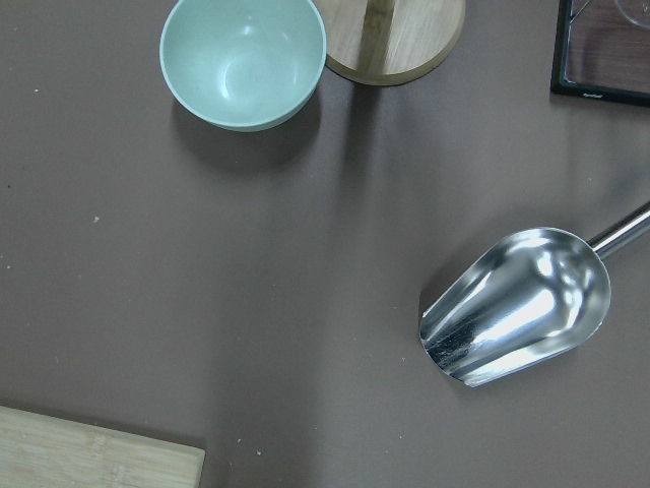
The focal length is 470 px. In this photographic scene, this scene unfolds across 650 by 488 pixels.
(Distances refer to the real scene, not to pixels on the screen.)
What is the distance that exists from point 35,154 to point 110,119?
7.5 cm

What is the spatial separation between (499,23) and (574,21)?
64 mm

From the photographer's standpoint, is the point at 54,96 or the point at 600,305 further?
the point at 54,96

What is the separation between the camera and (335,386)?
0.392 m

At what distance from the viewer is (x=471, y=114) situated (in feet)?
1.370

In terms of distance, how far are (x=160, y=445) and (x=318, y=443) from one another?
0.127 metres

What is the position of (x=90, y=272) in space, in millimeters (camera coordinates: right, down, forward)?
(-206, 27, 411)

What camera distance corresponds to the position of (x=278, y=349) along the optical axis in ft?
1.303

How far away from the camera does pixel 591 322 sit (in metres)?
0.354

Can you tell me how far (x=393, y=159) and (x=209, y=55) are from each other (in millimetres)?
184

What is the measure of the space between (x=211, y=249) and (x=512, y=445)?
0.980 ft

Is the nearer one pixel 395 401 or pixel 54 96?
pixel 395 401

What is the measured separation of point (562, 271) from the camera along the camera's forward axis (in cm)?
36.8

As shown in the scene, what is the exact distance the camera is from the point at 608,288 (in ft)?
1.139

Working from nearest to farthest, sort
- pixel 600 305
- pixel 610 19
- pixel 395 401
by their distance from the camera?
pixel 600 305 → pixel 395 401 → pixel 610 19

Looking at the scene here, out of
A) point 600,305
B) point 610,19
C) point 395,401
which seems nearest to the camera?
point 600,305

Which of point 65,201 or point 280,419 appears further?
point 65,201

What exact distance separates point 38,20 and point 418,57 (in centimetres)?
35.9

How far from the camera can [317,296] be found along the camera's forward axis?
0.402 meters

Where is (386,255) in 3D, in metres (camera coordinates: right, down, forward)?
(0.052, 0.011, 0.404)

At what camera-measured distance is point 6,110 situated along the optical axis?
0.432m

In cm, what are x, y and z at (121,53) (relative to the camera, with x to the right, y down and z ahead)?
(-19.0, -17.6, 43.6)

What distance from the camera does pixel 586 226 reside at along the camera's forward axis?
0.402m
